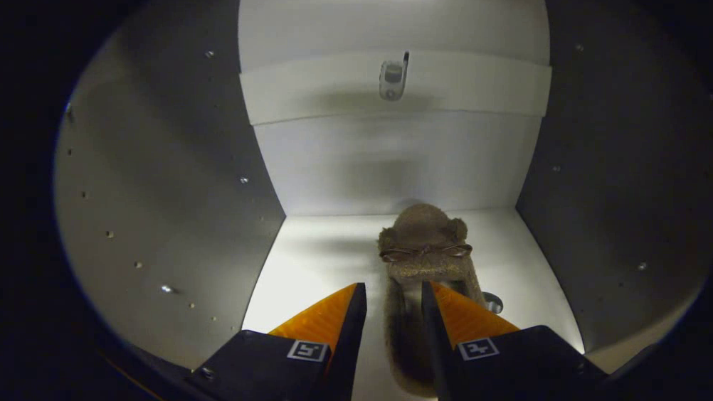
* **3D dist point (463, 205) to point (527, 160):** 11.0 centimetres.
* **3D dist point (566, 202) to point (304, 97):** 29.9 centimetres.
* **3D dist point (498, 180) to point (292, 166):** 25.8 centimetres.
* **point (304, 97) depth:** 21.3 centimetres.
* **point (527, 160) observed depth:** 22.6 centimetres.
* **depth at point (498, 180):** 25.2 centimetres.
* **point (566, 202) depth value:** 16.6 centimetres.
